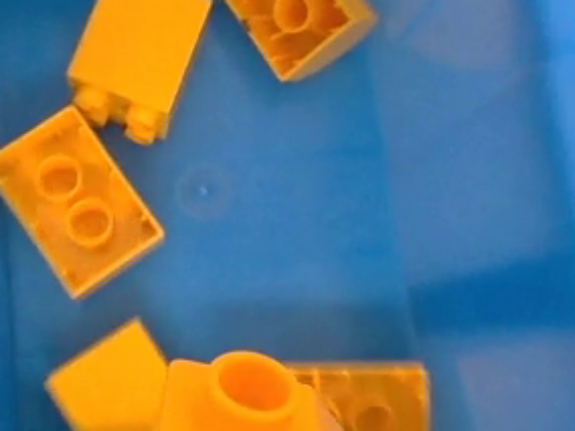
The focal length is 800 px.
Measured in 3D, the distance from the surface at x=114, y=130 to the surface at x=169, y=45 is 0.038 m.
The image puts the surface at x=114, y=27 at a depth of 0.233 m.
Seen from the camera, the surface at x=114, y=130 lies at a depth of 0.257 m.
